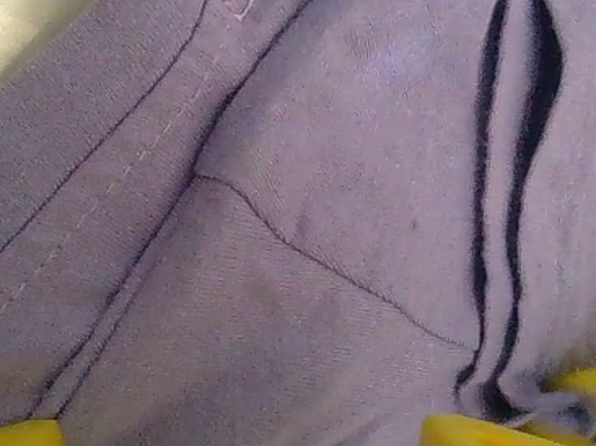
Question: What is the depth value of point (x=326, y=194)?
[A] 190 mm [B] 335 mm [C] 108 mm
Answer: C

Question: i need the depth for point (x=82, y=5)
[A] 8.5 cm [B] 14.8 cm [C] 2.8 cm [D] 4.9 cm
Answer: A

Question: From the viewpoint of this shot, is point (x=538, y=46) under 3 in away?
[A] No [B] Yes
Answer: A

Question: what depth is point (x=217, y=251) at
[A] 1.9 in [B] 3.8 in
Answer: B

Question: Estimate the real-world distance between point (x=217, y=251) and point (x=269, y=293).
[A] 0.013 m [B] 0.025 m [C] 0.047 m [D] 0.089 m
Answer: A

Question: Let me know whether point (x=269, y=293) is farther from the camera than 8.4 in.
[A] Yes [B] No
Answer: B

